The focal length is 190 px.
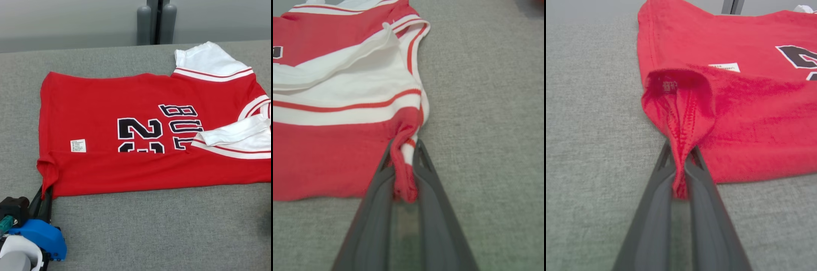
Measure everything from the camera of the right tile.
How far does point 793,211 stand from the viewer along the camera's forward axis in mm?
94

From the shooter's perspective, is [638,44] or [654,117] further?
[638,44]

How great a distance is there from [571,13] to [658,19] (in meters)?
0.140

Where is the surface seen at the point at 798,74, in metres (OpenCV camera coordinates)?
(0.106, -0.055, 0.160)

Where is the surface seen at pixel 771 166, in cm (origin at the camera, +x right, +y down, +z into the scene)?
(5.1, 1.8, 10.4)

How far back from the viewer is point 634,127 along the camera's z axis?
0.119 metres

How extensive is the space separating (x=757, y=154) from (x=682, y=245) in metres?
0.063

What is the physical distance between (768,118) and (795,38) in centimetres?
16.0

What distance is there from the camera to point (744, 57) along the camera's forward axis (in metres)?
0.175

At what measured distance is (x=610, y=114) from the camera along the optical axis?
0.124 meters

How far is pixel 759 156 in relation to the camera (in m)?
0.106

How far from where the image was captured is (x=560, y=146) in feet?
0.355

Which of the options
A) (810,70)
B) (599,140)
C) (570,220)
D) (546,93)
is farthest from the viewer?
(810,70)

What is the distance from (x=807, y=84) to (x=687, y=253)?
15.1cm

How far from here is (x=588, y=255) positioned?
7.8 cm

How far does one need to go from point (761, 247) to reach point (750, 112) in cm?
8.1

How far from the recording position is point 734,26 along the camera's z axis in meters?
0.226

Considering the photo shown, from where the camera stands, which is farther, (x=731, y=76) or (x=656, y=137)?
(x=731, y=76)

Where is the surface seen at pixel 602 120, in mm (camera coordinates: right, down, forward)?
(-51, -10, 121)

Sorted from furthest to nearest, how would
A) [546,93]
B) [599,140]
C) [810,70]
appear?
1. [810,70]
2. [546,93]
3. [599,140]

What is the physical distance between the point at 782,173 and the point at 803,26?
9.75 inches

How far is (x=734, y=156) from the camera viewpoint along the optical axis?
0.106 metres

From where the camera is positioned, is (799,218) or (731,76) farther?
(731,76)
